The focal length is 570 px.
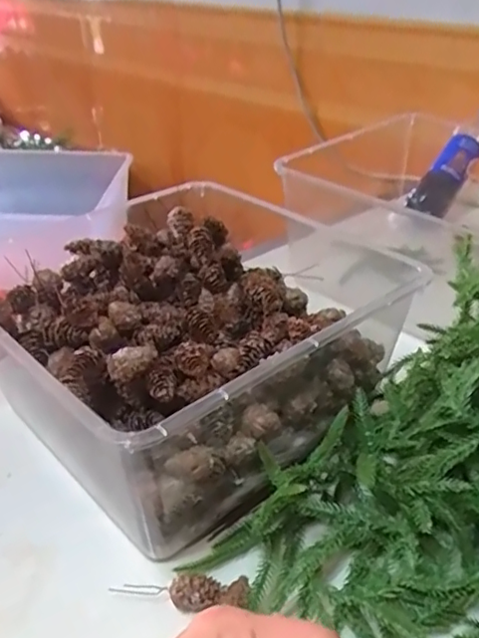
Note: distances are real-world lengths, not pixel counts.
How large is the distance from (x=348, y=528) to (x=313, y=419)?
0.315ft

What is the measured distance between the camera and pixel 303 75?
3.871ft

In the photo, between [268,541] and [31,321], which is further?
[31,321]

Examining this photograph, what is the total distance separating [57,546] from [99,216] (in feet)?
2.356

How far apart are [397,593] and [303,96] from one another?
3.451 ft

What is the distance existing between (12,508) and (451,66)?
3.677ft

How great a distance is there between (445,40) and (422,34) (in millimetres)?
45

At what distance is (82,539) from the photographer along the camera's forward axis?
39.3 cm

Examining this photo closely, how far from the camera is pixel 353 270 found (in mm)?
755

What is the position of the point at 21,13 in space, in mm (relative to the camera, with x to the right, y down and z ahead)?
(-707, -987, 1908)

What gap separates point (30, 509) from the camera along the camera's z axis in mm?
426

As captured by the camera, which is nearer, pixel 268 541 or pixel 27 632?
pixel 27 632

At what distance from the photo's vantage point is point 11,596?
370 mm

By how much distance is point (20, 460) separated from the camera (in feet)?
1.549

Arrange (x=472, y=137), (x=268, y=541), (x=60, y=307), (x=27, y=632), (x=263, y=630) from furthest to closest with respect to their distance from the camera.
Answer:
(x=472, y=137)
(x=60, y=307)
(x=268, y=541)
(x=27, y=632)
(x=263, y=630)

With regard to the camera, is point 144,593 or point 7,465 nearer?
point 144,593

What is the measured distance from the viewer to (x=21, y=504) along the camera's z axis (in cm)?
43.5

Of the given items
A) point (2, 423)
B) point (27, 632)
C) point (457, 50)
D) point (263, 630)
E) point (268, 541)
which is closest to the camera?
point (263, 630)

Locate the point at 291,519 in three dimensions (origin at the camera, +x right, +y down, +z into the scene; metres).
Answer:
(0.039, 0.149, 0.419)

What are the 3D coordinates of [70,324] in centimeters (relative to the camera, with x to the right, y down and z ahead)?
(-13.4, 0.5, 45.1)

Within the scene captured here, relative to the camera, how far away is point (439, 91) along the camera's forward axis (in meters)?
1.173

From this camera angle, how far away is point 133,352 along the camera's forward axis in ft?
1.333

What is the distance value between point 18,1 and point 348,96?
1.320 m
